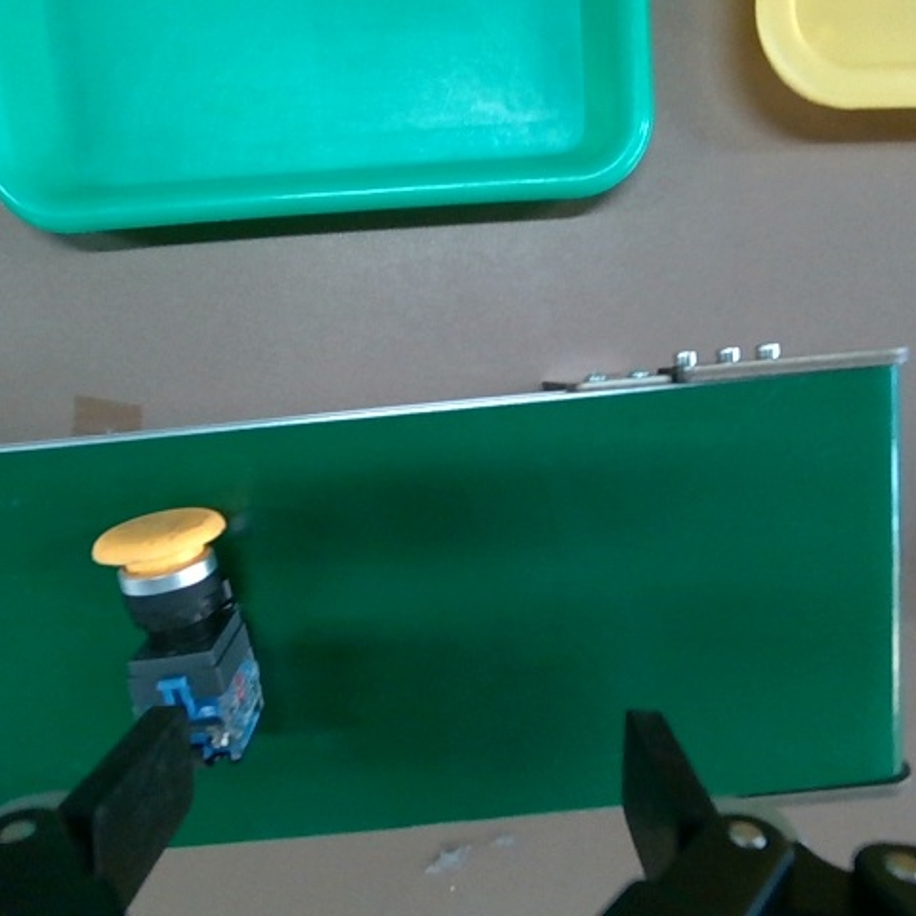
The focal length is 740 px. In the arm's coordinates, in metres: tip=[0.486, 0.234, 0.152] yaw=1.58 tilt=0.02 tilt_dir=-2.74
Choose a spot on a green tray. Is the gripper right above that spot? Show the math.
Green tray: at (128, 113)
Going straight down, the gripper lands at: (430, 610)
Offset right in the image ≈ -0.121 m
Offset up in the image ≈ 0.187 m
Image right, in the arm's axes = (cos(yaw), sin(yaw)) = (cos(1.58), sin(1.58)) = (-0.009, 1.000)
Image up, in the arm's axes = (-sin(yaw), cos(yaw)) = (-1.000, -0.009)
Move = offset right × image right + offset up × image up = -0.121 × (-0.009, 1.000) + 0.187 × (-1.000, -0.009) = (-0.186, -0.123) m
Target = tip + move = (0.486, 0.234) + (-0.186, -0.123) = (0.300, 0.111) m
Length of the move = √((-0.186)² + (-0.123)²) = 0.223 m
Lined up (within 0.02 m)? 0.223 ≥ 0.02, so no
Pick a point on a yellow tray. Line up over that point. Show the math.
Yellow tray: at (842, 52)
Going straight down, the gripper lands at: (430, 610)
Offset right in the image ≈ 0.167 m
Offset up in the image ≈ 0.207 m
Image right, in the arm's axes = (cos(yaw), sin(yaw)) = (cos(1.58), sin(1.58)) = (-0.009, 1.000)
Image up, in the arm's axes = (-sin(yaw), cos(yaw)) = (-1.000, -0.009)
Move = offset right × image right + offset up × image up = 0.167 × (-0.009, 1.000) + 0.207 × (-1.000, -0.009) = (-0.209, 0.165) m
Target = tip + move = (0.486, 0.234) + (-0.209, 0.165) = (0.277, 0.399) m
Length of the move = √((-0.209)² + 0.165²) = 0.266 m
Lined up already (within 0.02 m)? 0.266 ≥ 0.02, so no
